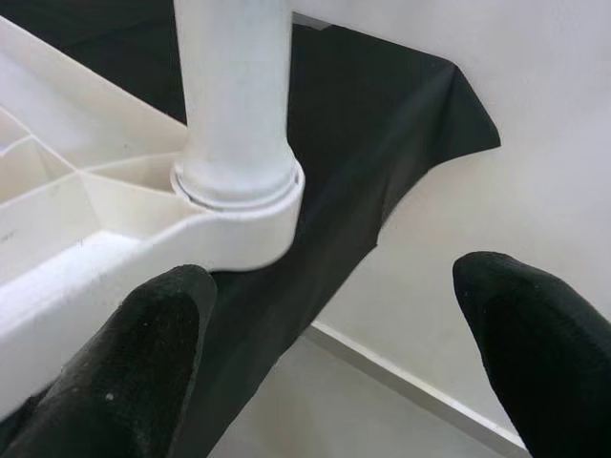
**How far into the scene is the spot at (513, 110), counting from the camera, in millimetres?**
About 423 mm.

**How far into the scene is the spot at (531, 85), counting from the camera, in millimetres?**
About 402 mm.

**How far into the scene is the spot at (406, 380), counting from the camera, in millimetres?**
About 834 mm.

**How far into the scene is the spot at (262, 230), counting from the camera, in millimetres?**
About 182 mm.

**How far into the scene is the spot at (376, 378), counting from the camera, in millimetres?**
About 897 mm.

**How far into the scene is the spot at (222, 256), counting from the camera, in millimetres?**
About 182 mm.

